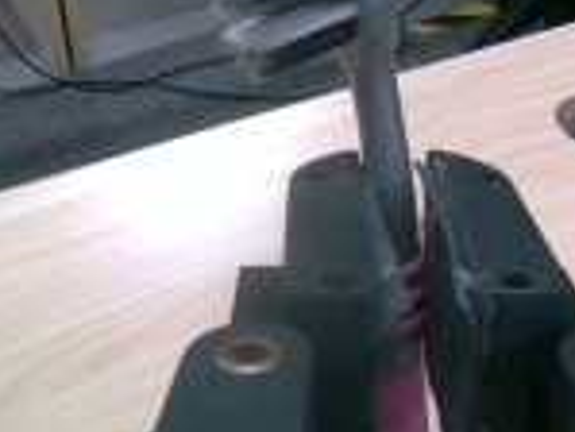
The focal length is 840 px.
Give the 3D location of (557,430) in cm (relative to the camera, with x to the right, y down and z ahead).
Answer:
(2.4, 1.9, 7.5)

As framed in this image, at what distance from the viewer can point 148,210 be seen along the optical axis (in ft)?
1.272

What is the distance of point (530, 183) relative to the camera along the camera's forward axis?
1.338ft

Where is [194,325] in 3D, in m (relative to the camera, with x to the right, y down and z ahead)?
(-0.037, 0.044, 0.341)

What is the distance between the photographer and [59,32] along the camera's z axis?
59.30 inches

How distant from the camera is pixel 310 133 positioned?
1.409ft

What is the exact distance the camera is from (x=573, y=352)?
7.2 centimetres

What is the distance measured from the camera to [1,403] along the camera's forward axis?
314mm

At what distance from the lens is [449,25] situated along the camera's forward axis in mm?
1760

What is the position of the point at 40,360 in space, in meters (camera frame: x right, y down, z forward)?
(-0.094, 0.055, 0.328)

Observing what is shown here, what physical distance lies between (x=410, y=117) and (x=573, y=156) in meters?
0.085

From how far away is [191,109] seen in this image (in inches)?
60.42

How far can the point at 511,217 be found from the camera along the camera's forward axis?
0.091 meters
